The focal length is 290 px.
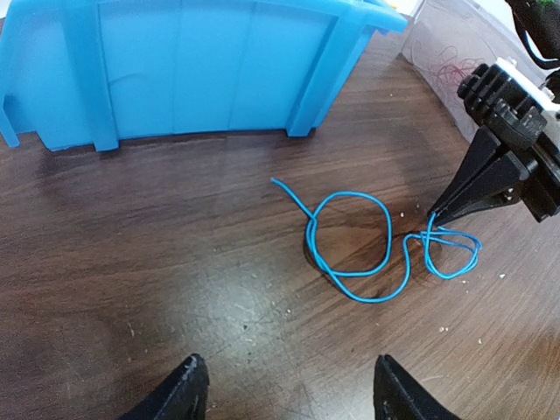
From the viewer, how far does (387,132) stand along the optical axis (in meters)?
0.258

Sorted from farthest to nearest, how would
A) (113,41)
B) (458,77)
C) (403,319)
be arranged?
(458,77) → (403,319) → (113,41)

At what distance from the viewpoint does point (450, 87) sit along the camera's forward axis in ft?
1.016

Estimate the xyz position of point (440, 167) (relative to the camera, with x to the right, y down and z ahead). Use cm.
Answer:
(15.0, -5.0, 26.0)

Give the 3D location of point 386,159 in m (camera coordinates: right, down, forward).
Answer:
(0.084, -0.050, 0.238)

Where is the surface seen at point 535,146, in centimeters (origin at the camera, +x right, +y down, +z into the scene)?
(15.8, -4.6, 13.8)

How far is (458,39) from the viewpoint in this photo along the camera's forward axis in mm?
270

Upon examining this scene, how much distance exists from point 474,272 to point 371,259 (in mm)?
106

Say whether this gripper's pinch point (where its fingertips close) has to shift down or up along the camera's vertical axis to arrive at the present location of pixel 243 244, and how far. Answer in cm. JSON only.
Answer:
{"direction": "up", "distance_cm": 3.8}

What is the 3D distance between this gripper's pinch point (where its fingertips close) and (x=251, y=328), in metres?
0.056

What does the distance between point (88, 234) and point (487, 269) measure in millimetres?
301

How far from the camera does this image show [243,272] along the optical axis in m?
0.158

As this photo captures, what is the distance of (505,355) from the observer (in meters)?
0.180

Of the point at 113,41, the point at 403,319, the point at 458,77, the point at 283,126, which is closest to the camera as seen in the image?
the point at 113,41

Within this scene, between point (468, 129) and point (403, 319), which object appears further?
point (468, 129)

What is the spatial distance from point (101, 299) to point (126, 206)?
5.6cm

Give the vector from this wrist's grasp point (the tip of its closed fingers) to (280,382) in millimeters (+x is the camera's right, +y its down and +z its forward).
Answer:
(-5, 31, 42)

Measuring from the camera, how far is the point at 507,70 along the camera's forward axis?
9.1 cm

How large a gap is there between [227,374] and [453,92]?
379 millimetres

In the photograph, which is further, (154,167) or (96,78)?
(154,167)

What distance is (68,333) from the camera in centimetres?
11.3

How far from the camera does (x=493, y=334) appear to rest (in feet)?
0.611

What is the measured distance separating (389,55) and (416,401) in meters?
0.425

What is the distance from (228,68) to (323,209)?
10.7cm

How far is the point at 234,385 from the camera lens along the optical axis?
5.06 inches

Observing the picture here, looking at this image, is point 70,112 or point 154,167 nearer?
point 70,112

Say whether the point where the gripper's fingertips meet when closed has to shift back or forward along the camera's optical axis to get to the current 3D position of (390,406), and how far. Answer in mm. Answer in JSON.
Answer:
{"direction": "back", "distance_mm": 19}
